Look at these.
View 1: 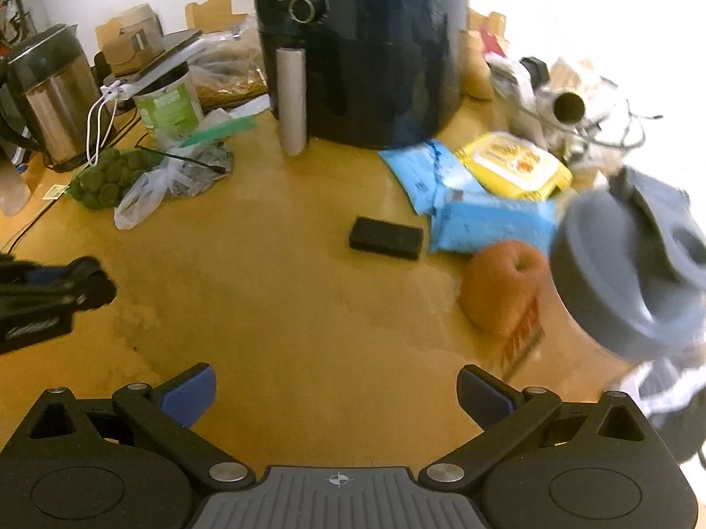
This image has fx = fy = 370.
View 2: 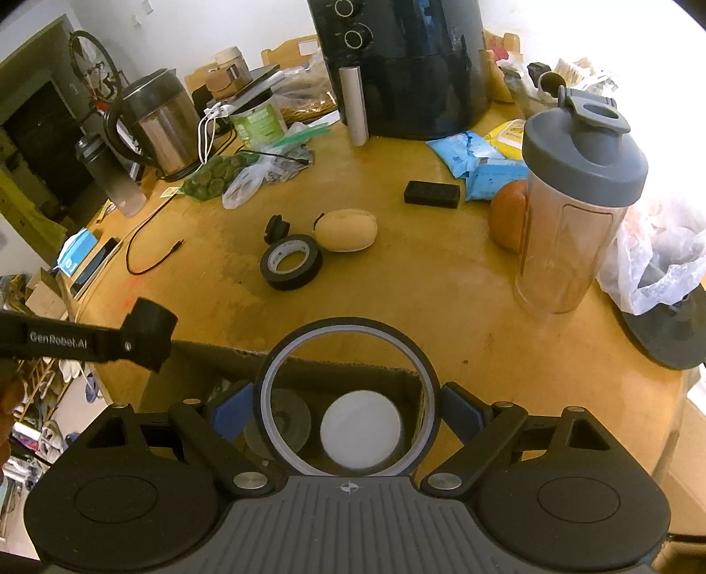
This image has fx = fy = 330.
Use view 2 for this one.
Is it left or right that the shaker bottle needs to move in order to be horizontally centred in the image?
right
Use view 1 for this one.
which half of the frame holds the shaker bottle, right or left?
right
